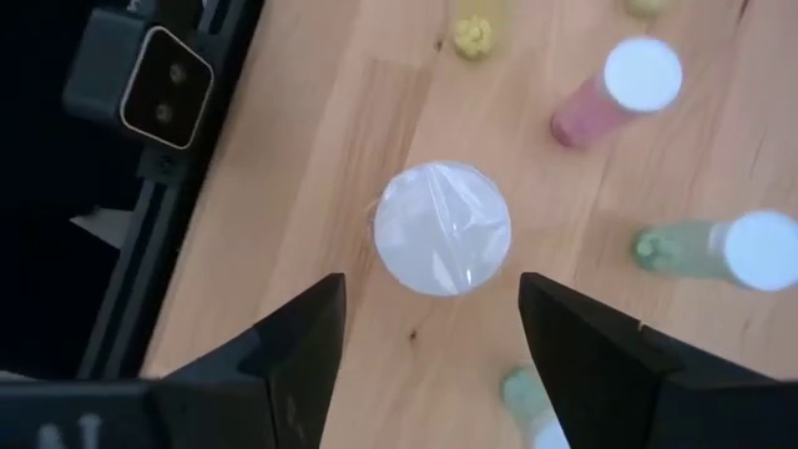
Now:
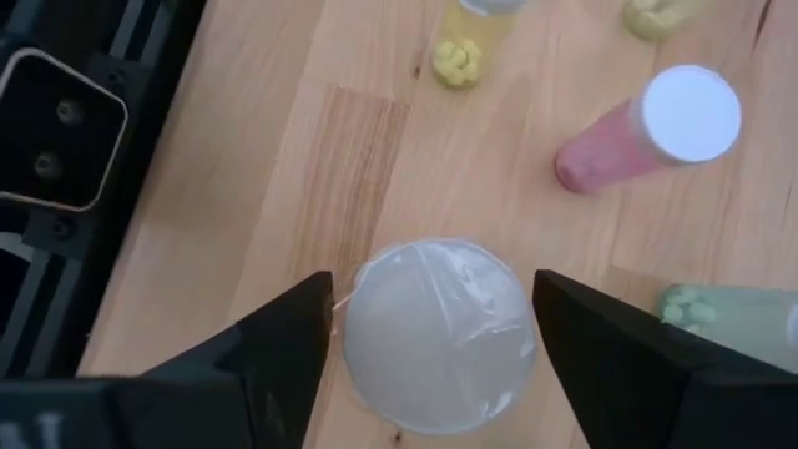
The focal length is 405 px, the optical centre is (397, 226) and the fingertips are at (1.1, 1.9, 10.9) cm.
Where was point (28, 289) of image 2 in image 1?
[139, 212]
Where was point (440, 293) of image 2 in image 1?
[443, 195]
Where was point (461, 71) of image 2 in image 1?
[476, 44]
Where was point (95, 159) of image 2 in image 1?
[190, 111]
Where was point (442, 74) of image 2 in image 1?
[459, 47]
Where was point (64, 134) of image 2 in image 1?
[173, 90]
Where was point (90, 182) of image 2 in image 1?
[187, 128]
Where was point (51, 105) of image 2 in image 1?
[167, 69]
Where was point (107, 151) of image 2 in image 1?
[199, 105]
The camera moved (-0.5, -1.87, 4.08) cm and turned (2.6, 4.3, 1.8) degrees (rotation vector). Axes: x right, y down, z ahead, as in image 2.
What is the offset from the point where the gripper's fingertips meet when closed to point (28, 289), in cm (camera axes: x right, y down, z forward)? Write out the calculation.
Same point in image 1: (139, 212)
Lens distortion: small
Without the rotation = (139, 212) rotated by (-2.6, -4.3, -1.8) degrees = (94, 239)
Parallax in x = 94 − 28 = 66 px
Pixels from centre = 94 − 397 = -303 px
Depth = (focal length × move right − pixels from centre × move ahead) ÷ parallax = (405 × (-0.5) − (-303) × 4.08) ÷ 66 = (-202.5 − (-1236.24)) ÷ 66 = 1033.74 ÷ 66 = 15.7 cm
Right of the camera ≈ -14.5 cm
Down from the camera ≈ 2.5 cm
Offset = (right, down, depth) − fingertips = (-14.5, 2.5, 15.7) − (1.1, 1.9, 10.9) = (-15.6, 0.6, 4.8) cm
Would closing now pinch that exact spot? no
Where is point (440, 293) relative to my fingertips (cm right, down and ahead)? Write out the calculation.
Same point in image 1: (443, 195)
Lens distortion: small
Without the rotation = (443, 195) rotated by (-2.6, -4.3, -1.8) degrees = (412, 213)
Parallax in y = 213 − 293 = -80 px
Pixels from centre = 213 − 226 = -13 px
Depth = (focal length × move down − pixels from centre × move ahead) ÷ parallax = (405 × (-1.87) − (-13) × 4.08) ÷ (-80) = (-757.35 − (-53.04)) ÷ (-80) = -704.31 ÷ (-80) = 8.8 cm
Right of the camera = (x − centre x) × depth ÷ focal length = (440 − 397) × 8.8 ÷ 405 = 0.9 cm
Down from the camera = (y − centre y) × depth ÷ focal length = (293 − 226) × 8.8 ÷ 405 = 1.5 cm
Offset = (right, down, depth) − fingertips = (0.9, 1.5, 8.8) − (1.1, 1.9, 10.9) = (-0.2, -0.4, -2.1) cm
Would closing now pinch that exact spot? maybe
